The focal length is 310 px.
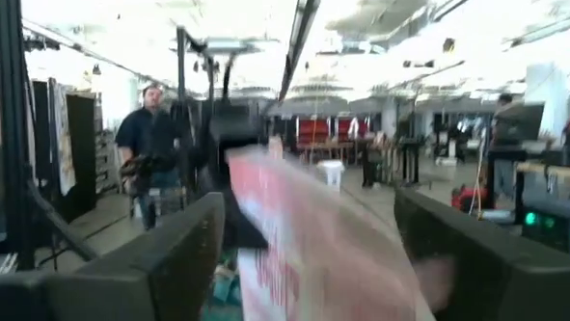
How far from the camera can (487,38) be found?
15.634 ft

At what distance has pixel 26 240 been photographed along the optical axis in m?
0.63

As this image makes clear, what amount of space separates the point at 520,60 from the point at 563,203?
2940mm

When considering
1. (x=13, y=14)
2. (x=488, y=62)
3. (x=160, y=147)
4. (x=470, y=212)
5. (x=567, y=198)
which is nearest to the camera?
(x=13, y=14)

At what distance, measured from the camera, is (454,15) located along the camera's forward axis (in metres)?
4.23

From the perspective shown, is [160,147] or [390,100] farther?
[390,100]

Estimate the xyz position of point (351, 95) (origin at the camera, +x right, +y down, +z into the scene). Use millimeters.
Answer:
(1180, -1153, 5555)

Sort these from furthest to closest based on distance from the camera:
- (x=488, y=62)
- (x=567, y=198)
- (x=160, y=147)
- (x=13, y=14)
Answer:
(x=488, y=62) > (x=567, y=198) > (x=160, y=147) > (x=13, y=14)

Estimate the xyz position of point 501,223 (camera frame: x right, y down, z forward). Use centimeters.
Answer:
(235.7, 68.3, 345.7)

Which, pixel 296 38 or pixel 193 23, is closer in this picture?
pixel 296 38

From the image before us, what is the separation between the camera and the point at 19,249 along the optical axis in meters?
0.63

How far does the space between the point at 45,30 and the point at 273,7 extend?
298.3 centimetres

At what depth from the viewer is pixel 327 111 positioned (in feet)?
18.20

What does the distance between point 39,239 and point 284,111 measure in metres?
5.00

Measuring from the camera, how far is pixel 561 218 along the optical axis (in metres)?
2.69

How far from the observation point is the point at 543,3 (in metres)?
3.90

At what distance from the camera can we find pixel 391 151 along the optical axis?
18.463 feet

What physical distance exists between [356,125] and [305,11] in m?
2.99

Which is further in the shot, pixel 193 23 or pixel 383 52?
pixel 383 52

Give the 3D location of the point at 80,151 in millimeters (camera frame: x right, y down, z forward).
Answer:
(-2623, -111, 3885)

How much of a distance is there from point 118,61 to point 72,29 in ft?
2.29

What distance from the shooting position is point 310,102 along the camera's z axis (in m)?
5.52

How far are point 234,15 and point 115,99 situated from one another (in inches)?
90.13
